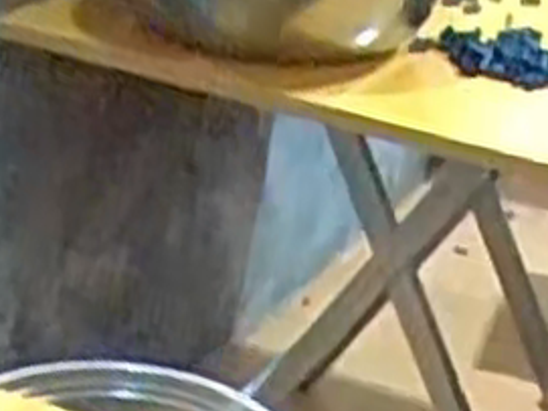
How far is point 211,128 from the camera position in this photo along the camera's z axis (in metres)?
1.38

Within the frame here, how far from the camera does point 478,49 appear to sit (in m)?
1.17

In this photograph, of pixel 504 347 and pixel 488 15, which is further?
pixel 504 347

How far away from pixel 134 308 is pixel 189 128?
0.565ft

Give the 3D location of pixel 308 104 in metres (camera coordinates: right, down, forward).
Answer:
(0.024, -0.071, 1.019)

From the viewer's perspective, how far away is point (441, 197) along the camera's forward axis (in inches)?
54.72

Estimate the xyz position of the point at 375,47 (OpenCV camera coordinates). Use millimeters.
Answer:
(78, -121, 1116)

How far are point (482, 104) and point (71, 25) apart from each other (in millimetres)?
311

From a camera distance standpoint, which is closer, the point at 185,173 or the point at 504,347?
the point at 185,173

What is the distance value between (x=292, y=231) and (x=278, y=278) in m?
0.08

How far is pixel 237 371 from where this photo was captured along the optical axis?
1.50 meters

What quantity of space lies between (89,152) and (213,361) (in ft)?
1.04

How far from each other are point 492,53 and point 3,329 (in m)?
0.45

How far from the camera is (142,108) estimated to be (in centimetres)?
126.1

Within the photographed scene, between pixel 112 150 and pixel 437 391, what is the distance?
0.36 metres

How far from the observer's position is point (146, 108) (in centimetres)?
127.1

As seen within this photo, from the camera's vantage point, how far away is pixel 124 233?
1.32 meters

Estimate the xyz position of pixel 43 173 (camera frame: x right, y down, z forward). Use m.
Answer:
(-0.191, -0.027, 1.220)

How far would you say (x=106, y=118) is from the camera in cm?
124.3

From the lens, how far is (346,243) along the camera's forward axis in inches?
69.81
